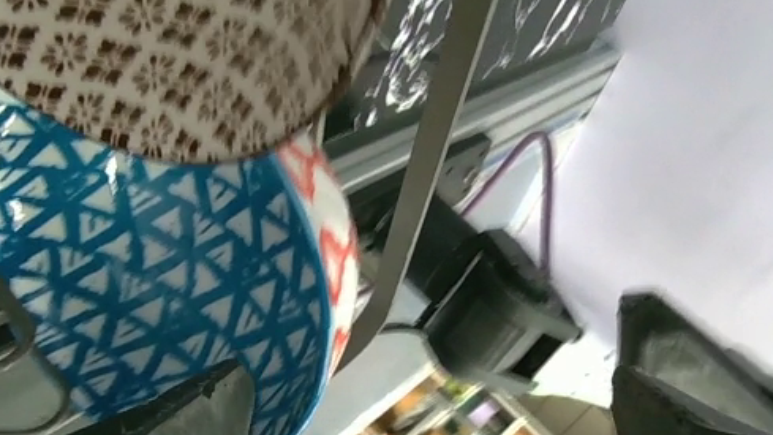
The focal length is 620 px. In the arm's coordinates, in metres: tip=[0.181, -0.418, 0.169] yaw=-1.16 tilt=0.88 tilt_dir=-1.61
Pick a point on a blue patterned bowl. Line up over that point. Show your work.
Blue patterned bowl: at (157, 271)
Where the gripper would land: (67, 21)
Error right in the picture ≈ -0.032 m, after correcting for the viewing angle (in raw pixels, the point is right of the landing spot)
Error up in the picture ≈ -0.026 m
Picture right, in the arm's axes = (cos(yaw), sin(yaw)) = (cos(-1.16), sin(-1.16)) = (0.399, -0.917)
Picture up, in the arm's axes = (-sin(yaw), cos(yaw)) = (0.917, 0.399)
Move = error right * picture right + error up * picture up = -0.032 * (0.399, -0.917) + (-0.026) * (0.917, 0.399) = (-0.037, 0.019) m
New position = tip + move = (0.181, -0.418) + (-0.037, 0.019) = (0.144, -0.399) m
Length of the move = sqrt((-0.037)^2 + 0.019^2) = 0.042 m
Already lined up (within 0.02 m)? 0.042 >= 0.02, so no
